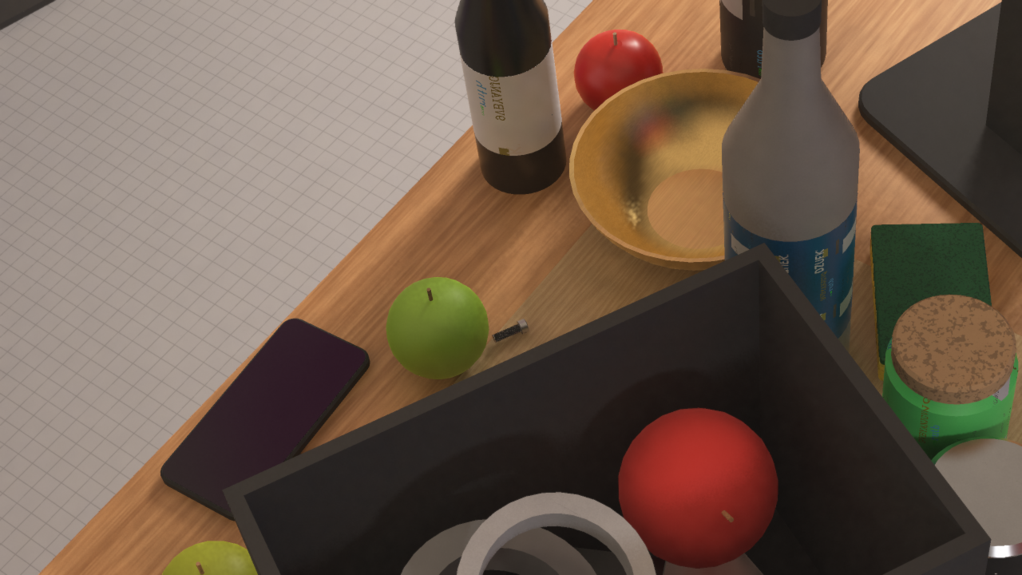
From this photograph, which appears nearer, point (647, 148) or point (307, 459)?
point (307, 459)

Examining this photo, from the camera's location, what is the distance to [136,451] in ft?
7.50

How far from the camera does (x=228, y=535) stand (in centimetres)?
116.8

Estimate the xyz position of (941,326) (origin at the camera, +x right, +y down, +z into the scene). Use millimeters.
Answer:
(232, 21, 1032)

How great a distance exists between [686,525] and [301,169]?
1653 mm

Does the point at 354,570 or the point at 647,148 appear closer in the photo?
the point at 354,570

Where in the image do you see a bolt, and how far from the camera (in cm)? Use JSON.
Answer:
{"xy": [512, 331], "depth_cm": 123.2}

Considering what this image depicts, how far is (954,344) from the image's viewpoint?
102.3cm

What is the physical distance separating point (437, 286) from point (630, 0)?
0.34 metres

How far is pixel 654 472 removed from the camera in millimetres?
954

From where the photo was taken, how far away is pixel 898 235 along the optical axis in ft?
4.01

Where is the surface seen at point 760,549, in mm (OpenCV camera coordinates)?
(145, 153, 1119)

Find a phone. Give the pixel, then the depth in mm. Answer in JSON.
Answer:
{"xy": [266, 412], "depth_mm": 1212}

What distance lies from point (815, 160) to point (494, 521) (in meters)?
0.27

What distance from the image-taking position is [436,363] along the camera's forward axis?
118.6cm

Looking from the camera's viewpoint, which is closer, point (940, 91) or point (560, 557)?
point (560, 557)

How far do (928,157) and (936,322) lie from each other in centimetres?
27.2

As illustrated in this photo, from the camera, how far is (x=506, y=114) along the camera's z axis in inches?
49.18

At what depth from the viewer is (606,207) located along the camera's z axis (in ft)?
4.17
